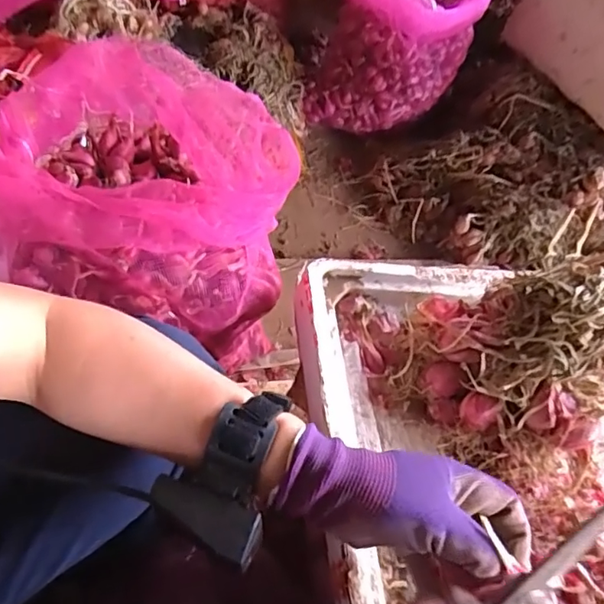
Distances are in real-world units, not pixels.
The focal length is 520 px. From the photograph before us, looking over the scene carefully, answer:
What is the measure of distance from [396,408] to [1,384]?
0.329m

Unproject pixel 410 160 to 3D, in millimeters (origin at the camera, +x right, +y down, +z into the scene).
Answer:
(234, -321, 1231)

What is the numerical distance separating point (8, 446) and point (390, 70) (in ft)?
3.726

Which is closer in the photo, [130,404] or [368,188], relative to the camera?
[130,404]

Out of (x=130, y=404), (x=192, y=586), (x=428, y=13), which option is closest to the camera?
(x=130, y=404)

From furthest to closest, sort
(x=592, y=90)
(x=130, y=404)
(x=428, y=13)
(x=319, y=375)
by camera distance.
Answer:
(x=592, y=90)
(x=428, y=13)
(x=319, y=375)
(x=130, y=404)

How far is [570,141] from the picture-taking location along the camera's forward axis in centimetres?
121.3

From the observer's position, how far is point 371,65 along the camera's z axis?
1214 mm

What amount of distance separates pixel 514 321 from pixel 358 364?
136mm

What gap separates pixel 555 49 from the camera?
1.275 meters

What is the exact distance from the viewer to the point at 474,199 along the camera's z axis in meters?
1.156

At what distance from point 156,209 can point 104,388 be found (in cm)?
17.0

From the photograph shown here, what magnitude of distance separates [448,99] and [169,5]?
77.0 centimetres

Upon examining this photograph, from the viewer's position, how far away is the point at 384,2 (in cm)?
113.4

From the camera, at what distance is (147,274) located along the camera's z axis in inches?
19.07

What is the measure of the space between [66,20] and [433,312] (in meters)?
0.944

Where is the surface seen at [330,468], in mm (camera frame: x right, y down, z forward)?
(14, 96, 306)

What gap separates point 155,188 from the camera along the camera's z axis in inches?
16.62

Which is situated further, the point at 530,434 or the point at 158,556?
the point at 158,556

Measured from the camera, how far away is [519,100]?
1.246m

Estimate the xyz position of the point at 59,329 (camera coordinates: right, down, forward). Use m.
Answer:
(-0.157, 0.018, 0.313)

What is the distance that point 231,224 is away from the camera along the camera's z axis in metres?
0.451
